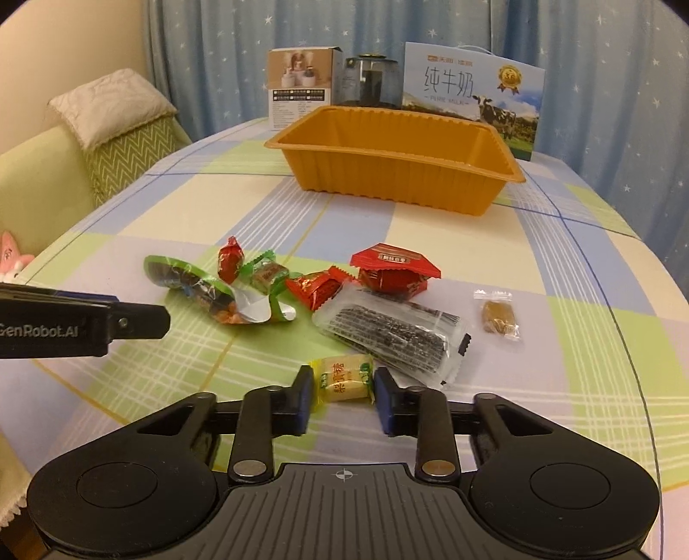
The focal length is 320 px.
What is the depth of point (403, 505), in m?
0.05
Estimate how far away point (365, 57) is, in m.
0.49
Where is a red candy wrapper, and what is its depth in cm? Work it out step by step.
Pixel: (388, 269)
Edges: (351, 260), (427, 279)
Apparent size = sqrt((427 - 351)^2 + (279 - 260)^2) = 78 px
Physical size: about 4.6 cm
Distance from the camera = focal length * physical size / apparent size = 320 * 4.6 / 78 = 18.9 cm
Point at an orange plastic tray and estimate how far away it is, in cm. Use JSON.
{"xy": [400, 156], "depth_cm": 28.1}
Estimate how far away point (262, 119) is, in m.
0.73
